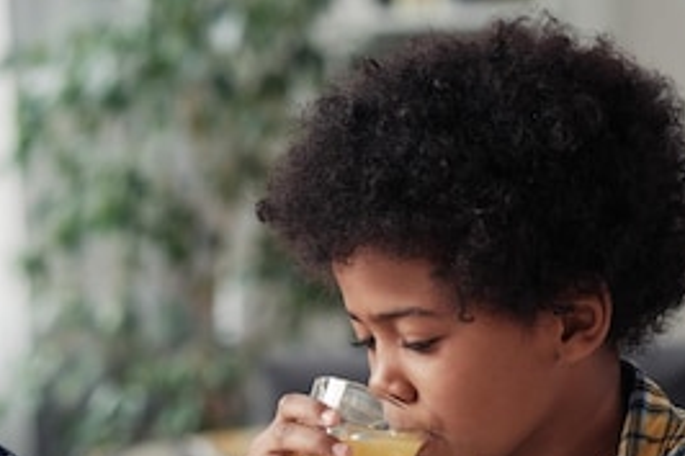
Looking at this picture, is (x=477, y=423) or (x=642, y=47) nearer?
(x=477, y=423)

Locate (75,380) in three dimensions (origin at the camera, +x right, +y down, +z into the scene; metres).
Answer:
(-0.64, 0.36, 5.57)

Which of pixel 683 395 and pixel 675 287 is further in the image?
pixel 683 395

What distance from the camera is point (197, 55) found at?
549 cm

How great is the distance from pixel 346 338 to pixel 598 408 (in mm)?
4016

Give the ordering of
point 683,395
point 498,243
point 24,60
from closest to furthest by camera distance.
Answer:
point 498,243 → point 683,395 → point 24,60

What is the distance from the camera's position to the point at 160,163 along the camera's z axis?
5.90 meters

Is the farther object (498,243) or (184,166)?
(184,166)

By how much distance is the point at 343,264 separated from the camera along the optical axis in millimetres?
2017

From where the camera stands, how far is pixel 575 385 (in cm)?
206

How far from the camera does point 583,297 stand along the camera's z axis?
2.04 m

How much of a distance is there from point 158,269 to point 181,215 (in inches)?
19.7

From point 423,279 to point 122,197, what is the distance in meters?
3.51

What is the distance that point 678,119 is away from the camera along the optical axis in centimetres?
211

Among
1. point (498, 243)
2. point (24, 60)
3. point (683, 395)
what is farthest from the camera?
point (24, 60)

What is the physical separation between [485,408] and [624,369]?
0.66 feet

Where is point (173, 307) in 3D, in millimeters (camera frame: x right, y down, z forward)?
(-415, 196, 5711)

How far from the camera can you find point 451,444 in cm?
196

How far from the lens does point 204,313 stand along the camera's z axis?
5693 mm

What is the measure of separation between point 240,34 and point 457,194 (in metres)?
3.54

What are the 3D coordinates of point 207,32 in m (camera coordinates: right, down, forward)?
(-0.32, -0.46, 5.50)

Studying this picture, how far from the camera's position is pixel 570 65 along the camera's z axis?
6.74 feet

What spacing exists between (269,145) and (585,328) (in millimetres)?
3585
